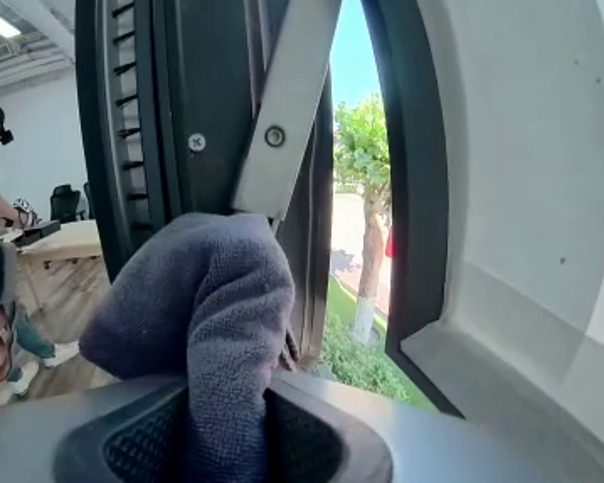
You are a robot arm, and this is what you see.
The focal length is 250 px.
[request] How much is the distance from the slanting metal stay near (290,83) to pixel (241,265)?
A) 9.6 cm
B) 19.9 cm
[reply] A
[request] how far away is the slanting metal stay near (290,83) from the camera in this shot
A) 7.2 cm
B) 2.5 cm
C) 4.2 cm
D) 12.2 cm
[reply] D
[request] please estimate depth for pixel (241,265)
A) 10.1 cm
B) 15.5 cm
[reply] A
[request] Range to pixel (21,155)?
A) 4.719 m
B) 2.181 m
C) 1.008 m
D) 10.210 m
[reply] B
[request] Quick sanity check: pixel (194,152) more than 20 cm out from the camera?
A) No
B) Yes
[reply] A
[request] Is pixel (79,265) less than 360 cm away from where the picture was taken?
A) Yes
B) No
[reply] A
